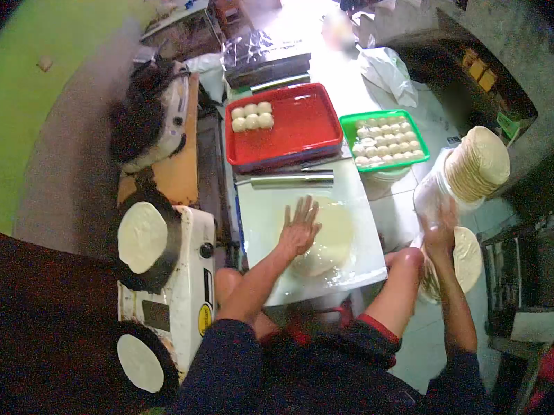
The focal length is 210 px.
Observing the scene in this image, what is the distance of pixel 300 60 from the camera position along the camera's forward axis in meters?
0.721

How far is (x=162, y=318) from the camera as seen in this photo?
20.79 inches

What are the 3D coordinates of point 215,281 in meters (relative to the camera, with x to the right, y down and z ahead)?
(-0.188, 0.228, 0.610)

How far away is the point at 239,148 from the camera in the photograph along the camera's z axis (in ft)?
2.267

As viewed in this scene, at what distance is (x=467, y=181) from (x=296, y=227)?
26.63 inches

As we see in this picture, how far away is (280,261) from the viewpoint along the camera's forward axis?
493 mm

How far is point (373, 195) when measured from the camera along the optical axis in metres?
1.077

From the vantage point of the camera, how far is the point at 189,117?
2.793ft

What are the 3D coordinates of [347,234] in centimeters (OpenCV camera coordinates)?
(20.2, 7.7, 58.3)

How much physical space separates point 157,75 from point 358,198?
3.743 feet

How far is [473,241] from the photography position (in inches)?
19.21

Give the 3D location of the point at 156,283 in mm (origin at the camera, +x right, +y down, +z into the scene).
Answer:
(-378, 240, 562)

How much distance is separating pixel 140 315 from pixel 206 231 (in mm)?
387

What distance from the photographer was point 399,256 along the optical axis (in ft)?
1.793

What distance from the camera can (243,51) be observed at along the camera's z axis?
0.724 meters
